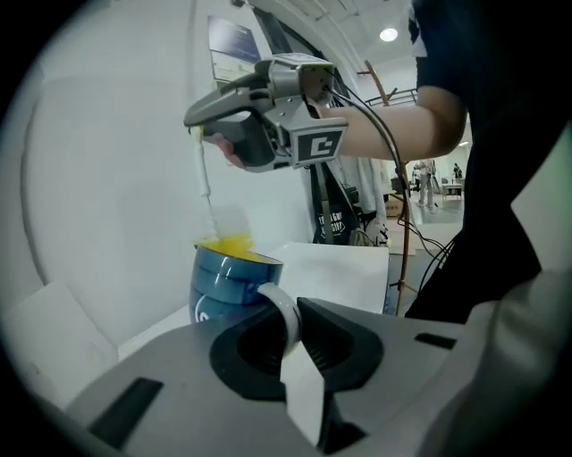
> Checking: how far is the white handle near (284,312) from my camera right now (centimeters)? Digits only.
8.6
> What's the depth of the surface at (399,258) in this frame (centimeters)? Digits only.
129.3
> From this vantage point, how far off is the surface at (239,312) (centimeters)? Digits only.
7.5
